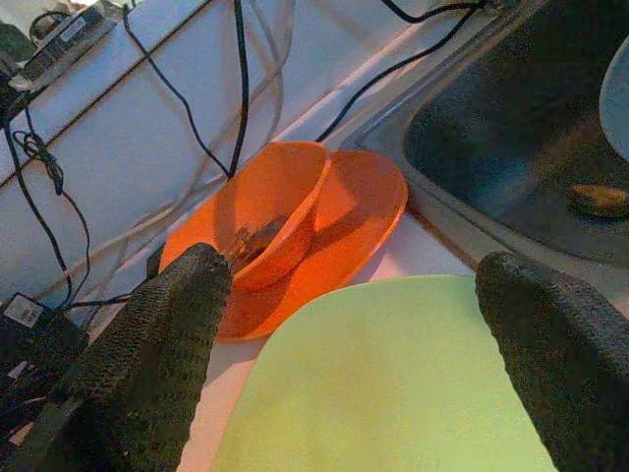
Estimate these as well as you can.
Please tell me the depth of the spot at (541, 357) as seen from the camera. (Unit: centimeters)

7.4 centimeters

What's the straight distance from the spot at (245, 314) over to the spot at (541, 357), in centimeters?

28.1 centimeters

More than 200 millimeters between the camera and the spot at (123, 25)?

yes

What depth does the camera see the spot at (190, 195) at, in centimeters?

50.0 centimeters

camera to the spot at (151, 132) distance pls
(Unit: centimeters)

45.5 centimeters

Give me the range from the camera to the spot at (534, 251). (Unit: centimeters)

22.4 centimeters

